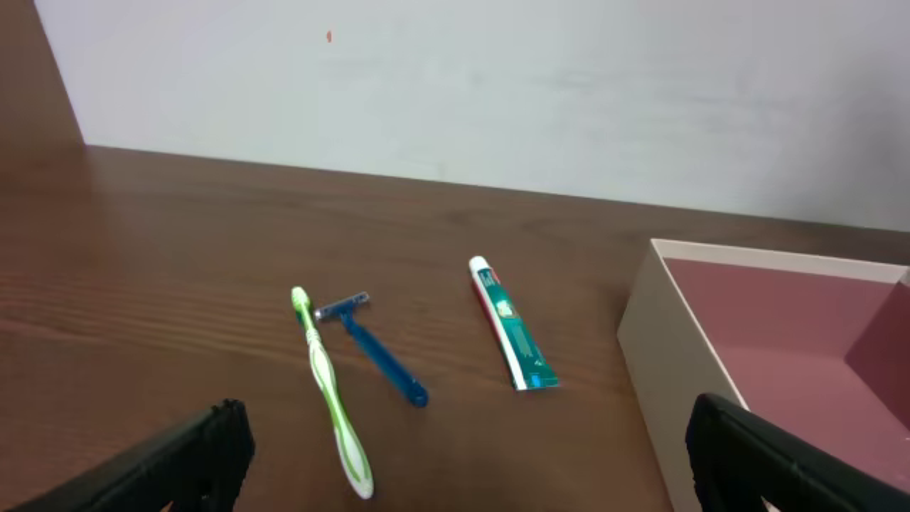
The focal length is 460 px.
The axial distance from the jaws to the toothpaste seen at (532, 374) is 18.2 cm.
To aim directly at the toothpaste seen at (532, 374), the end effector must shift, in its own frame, down.
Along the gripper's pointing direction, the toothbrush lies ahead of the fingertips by 10.9 cm.
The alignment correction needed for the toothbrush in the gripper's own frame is 5.8 cm to the left and 13.9 cm down.
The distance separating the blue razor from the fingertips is 29.0 cm.
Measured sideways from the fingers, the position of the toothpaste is 5.2 cm to the right.
